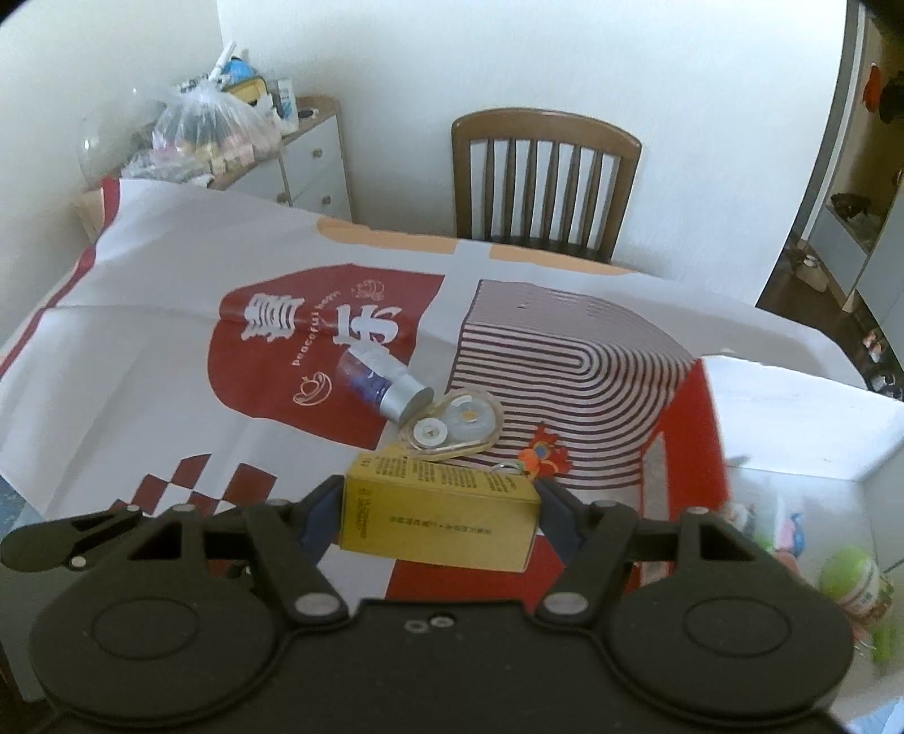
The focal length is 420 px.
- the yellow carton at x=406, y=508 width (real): 1.3 inches
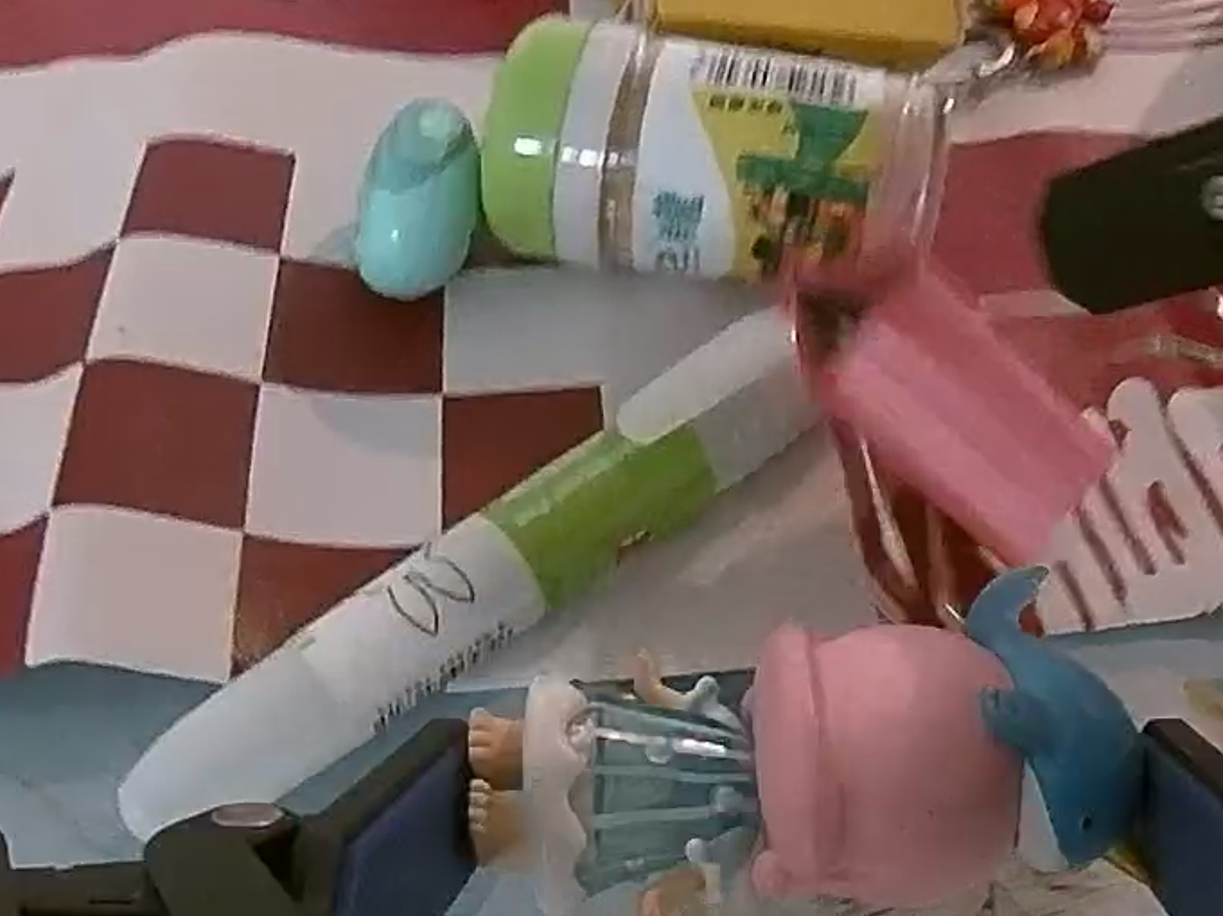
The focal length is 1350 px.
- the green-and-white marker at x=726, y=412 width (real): 0.7 inches
